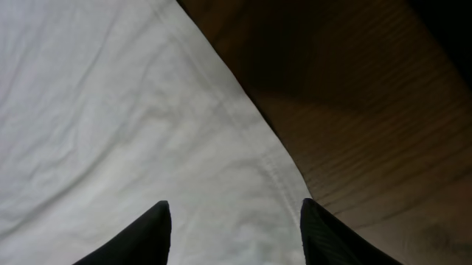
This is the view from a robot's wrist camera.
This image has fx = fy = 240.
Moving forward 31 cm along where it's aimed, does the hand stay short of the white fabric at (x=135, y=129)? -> No.
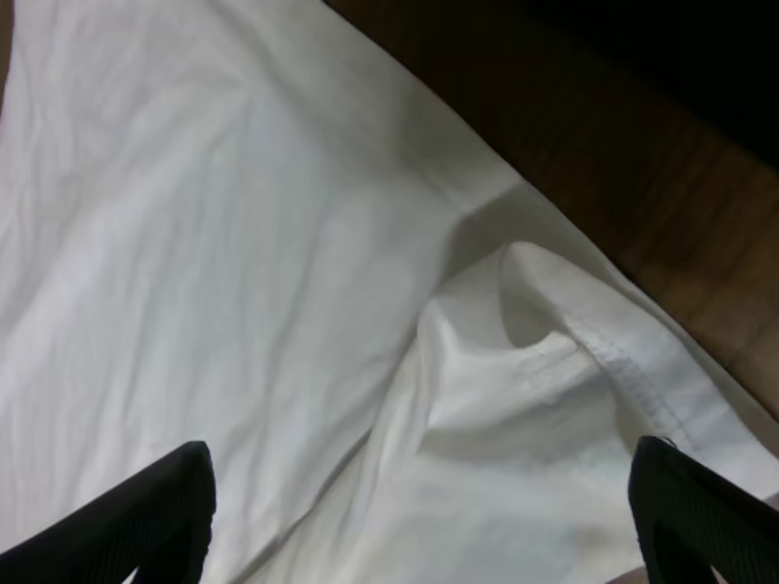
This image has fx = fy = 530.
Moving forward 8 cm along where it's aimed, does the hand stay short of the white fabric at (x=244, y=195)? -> Yes.
